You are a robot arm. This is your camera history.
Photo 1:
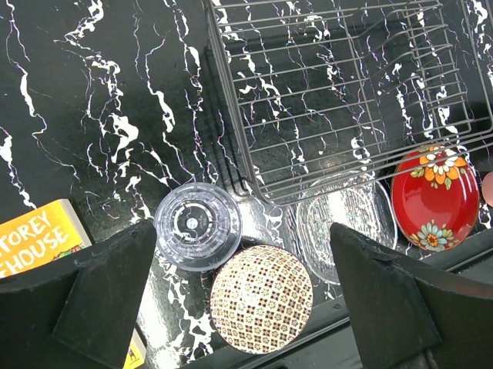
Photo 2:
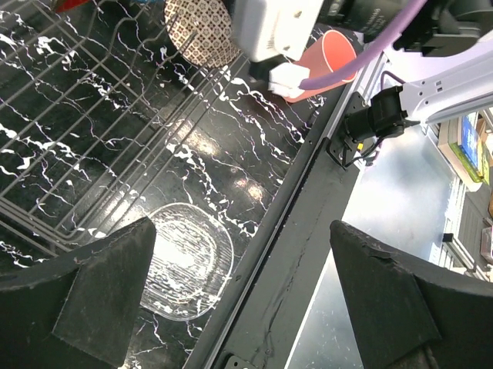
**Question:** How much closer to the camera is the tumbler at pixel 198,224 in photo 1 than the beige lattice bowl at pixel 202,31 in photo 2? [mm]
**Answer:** 56 mm

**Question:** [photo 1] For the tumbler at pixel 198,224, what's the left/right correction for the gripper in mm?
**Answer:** 59 mm left

